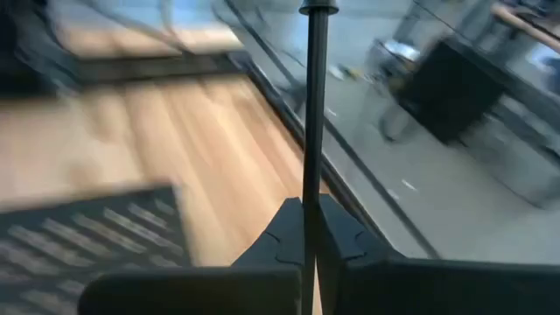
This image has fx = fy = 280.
Estimate how far from the lens the black candle holder at (x=312, y=131) is. In m, please. Leave out the unit. 0.10
Estimate how far from the lens pixel (x=433, y=195) is. In m, please. Leave out the unit. 1.78
Estimate how far from the lens pixel (x=466, y=210) is. In m, please. Leave out the unit. 1.77
